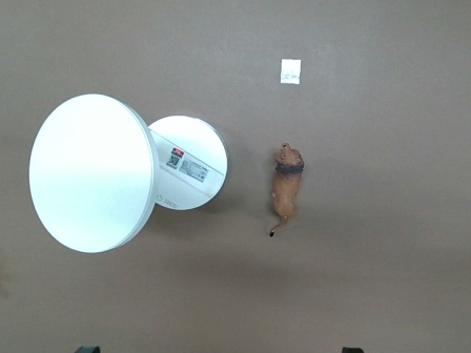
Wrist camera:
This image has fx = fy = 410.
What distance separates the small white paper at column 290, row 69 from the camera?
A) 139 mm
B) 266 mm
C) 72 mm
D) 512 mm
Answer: D
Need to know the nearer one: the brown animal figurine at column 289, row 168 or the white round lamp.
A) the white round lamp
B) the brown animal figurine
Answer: A
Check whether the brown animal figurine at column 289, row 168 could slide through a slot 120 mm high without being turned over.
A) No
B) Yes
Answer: B
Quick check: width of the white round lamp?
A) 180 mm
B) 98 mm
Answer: B
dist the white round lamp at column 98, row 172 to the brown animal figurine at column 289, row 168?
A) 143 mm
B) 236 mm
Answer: B
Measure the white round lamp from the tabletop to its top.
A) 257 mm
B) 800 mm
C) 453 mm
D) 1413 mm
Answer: A
